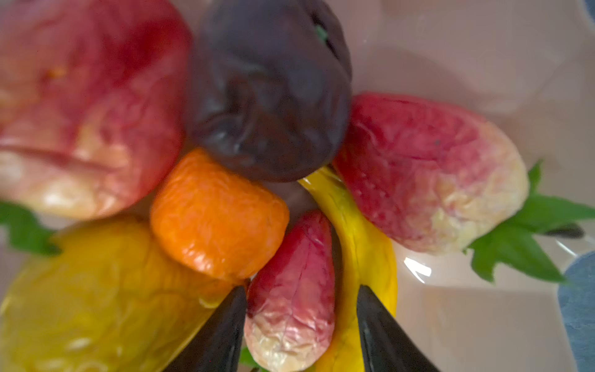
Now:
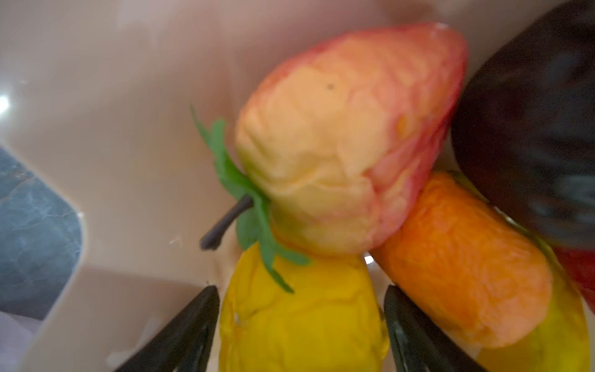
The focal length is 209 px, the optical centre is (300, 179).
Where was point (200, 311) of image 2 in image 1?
on the gripper
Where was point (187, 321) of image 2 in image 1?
on the gripper
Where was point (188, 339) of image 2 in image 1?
on the gripper
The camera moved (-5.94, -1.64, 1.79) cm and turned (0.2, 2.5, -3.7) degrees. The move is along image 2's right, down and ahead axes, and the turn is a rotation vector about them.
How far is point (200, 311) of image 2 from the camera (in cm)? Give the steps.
Same point in image 1: it moves with the camera, so can't triangulate
Estimated depth ~ 7.9 cm
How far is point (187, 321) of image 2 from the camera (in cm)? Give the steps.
Same point in image 1: it moves with the camera, so can't triangulate
Estimated depth ~ 7.1 cm
